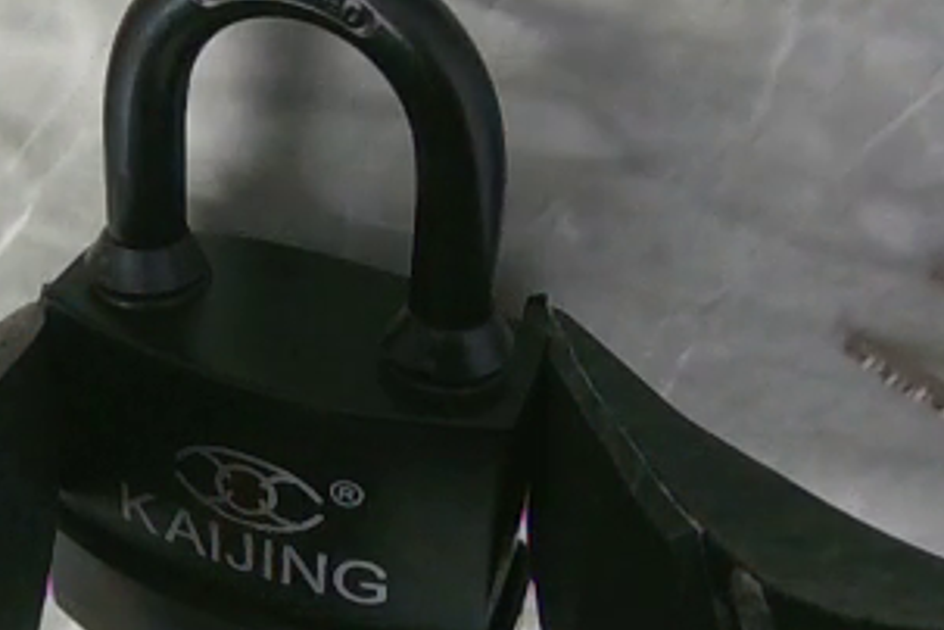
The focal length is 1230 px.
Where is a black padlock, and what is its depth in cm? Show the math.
Location: (297, 450)
Endpoints: (49, 322), (537, 353)
Apparent span = sqrt((537 - 49)**2 + (353 - 322)**2) = 489 px
Physical span ~ 5.1 cm
Distance from the camera = focal length * physical span / apparent span = 1230 * 5.1 / 489 = 12.8 cm
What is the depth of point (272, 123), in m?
0.145
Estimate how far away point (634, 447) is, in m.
0.095
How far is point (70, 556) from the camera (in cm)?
14.1
